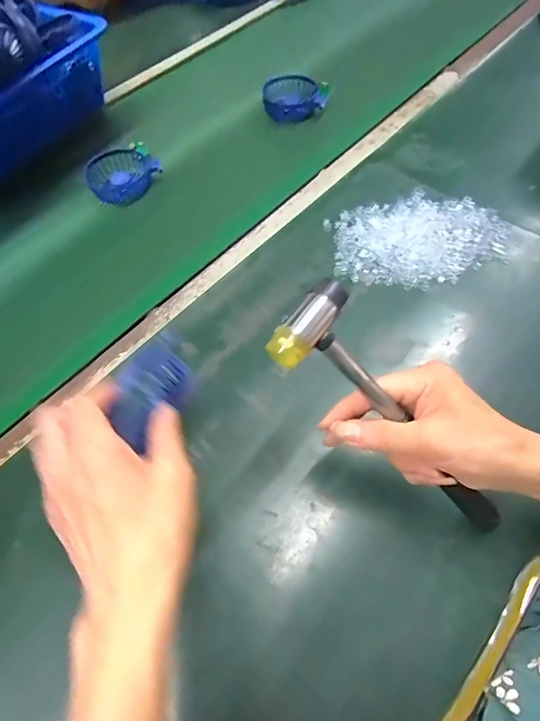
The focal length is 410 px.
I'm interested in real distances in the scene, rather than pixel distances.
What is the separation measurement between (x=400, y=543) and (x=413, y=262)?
0.987ft

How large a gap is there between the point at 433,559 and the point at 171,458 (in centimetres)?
23.4

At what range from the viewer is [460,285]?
0.465 meters

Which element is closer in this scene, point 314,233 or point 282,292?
point 282,292

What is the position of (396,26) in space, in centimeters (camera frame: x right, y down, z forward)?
(40.8, -108.1, 133.4)

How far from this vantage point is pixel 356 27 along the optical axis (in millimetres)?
1436

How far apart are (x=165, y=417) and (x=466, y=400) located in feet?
0.654

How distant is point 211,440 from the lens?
1.281 ft

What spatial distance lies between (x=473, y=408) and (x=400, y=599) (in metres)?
0.176

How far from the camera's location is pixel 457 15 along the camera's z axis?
1144 millimetres

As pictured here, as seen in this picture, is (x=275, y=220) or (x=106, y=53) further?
(x=106, y=53)

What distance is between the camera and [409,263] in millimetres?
474

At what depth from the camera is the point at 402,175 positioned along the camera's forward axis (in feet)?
1.837

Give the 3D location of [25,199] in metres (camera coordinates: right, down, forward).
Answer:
(-0.425, -0.280, 0.716)

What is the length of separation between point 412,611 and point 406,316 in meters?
0.280

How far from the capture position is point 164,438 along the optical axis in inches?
10.53

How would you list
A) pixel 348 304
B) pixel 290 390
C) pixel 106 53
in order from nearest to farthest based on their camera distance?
1. pixel 290 390
2. pixel 348 304
3. pixel 106 53

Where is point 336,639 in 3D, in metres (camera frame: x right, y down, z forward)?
(0.052, 0.218, 0.321)

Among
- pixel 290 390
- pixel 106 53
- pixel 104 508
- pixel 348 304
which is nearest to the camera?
pixel 104 508

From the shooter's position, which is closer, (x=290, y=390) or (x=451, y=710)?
(x=451, y=710)

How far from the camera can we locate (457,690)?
29.5 centimetres

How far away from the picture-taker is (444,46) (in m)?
1.261

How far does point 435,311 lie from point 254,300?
20.2 cm
